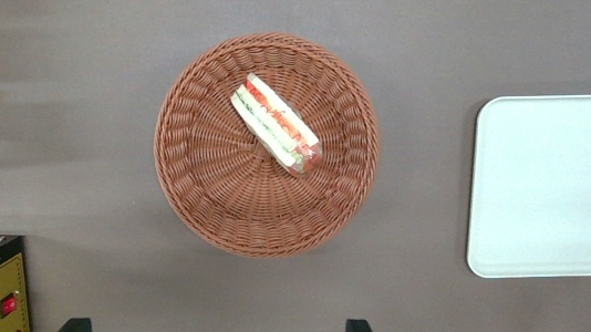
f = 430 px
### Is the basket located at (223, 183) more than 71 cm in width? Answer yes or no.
no

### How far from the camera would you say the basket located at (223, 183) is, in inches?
24.1 in

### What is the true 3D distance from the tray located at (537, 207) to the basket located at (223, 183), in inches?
18.2 in

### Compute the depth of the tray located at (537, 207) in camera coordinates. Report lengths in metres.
0.626 m

